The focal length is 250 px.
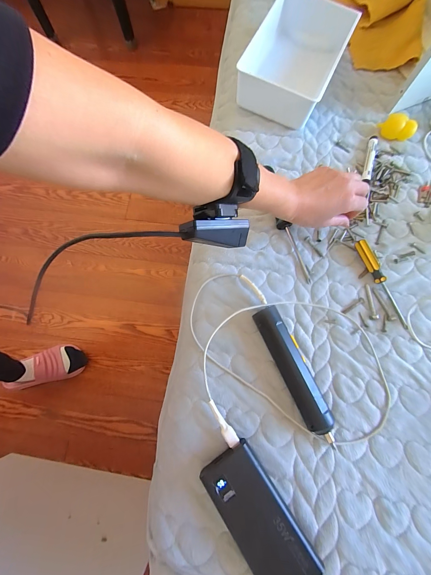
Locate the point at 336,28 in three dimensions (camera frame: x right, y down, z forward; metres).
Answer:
(0.220, -0.473, 0.457)

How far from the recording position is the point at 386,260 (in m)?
0.39

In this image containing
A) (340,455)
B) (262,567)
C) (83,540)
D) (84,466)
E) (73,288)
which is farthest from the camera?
(73,288)

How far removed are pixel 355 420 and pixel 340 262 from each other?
0.22 metres

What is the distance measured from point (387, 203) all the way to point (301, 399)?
0.35 m

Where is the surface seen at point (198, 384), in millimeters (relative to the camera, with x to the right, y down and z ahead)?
(-23, 129, 333)

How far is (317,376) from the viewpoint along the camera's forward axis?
340 mm

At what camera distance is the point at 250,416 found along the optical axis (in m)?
0.32

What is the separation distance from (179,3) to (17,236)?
1.22 m

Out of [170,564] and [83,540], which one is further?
[83,540]

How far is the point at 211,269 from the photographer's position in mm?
384

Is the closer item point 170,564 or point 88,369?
point 170,564

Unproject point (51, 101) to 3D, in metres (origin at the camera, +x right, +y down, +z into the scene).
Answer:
(-0.078, -0.088, 0.119)

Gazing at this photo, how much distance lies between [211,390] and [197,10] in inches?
62.04

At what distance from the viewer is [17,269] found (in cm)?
89.1

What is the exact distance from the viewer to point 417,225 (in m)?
0.41

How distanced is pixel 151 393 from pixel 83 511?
28.5 centimetres

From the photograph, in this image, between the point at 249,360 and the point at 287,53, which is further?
the point at 287,53

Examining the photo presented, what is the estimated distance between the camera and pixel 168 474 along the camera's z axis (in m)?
0.31

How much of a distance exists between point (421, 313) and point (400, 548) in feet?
0.94

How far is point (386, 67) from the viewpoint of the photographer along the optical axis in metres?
0.48

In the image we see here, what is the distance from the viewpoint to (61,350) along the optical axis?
76.6 centimetres

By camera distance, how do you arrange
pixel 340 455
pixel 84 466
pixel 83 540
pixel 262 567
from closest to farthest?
pixel 262 567, pixel 340 455, pixel 83 540, pixel 84 466
